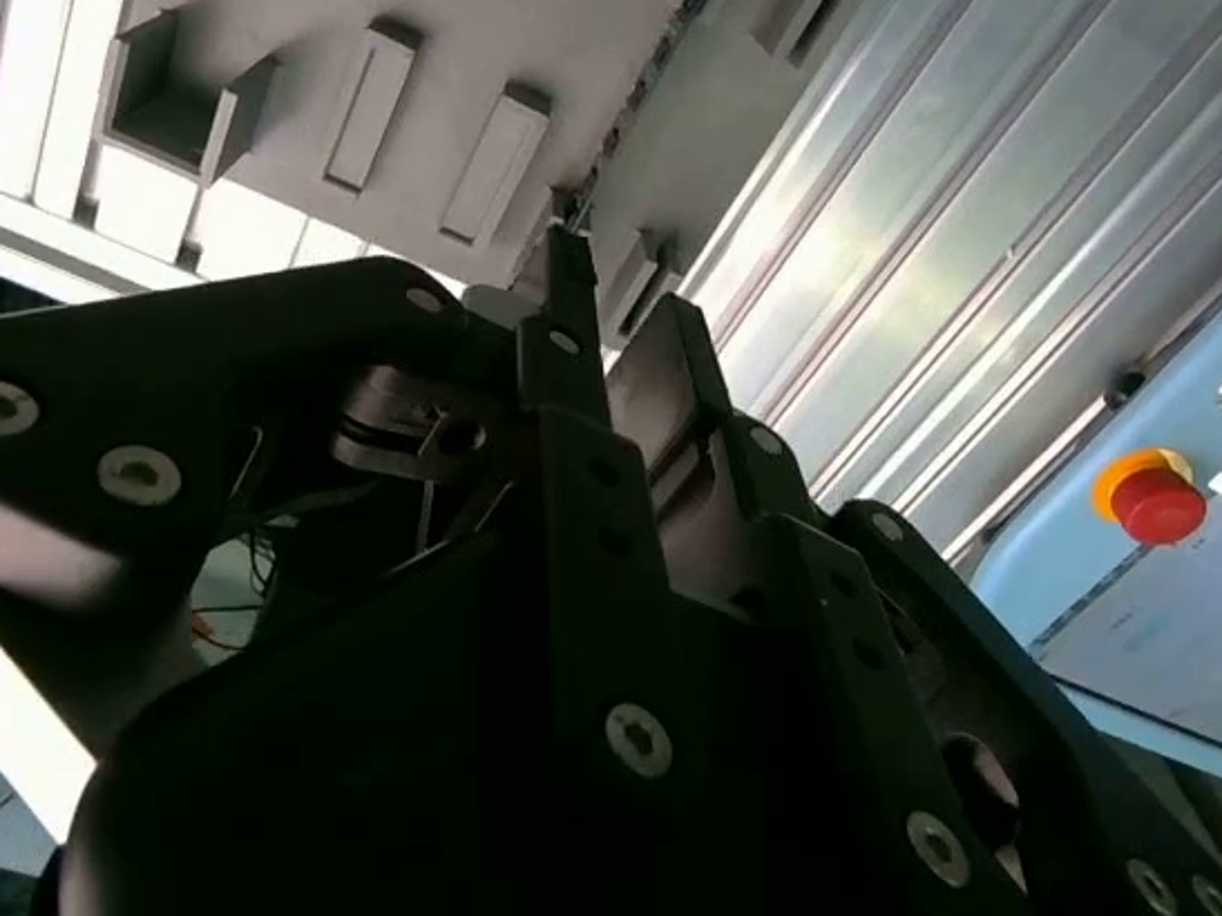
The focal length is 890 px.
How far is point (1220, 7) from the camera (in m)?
0.281
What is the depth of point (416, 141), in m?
0.304
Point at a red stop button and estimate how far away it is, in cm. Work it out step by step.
Position in the image: (1158, 503)
Edges: (1129, 535), (1185, 480)
Size in the image = sqrt((1185 - 1129)^2 + (535 - 480)^2) = 78 px
Physical size ≈ 2.8 cm
Distance from the camera = focal length * physical size / size in the image = 890 * 2.8 / 78 = 31.9 cm
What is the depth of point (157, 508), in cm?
7.2
